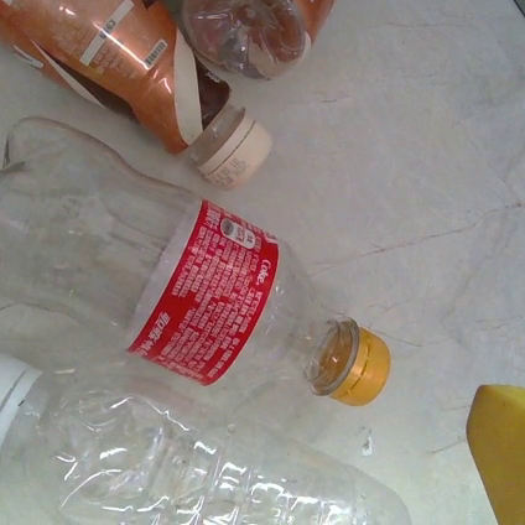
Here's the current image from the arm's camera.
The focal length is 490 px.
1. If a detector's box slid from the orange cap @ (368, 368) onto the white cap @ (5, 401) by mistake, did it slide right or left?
left
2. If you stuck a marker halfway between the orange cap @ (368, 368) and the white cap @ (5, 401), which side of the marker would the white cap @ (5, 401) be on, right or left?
left
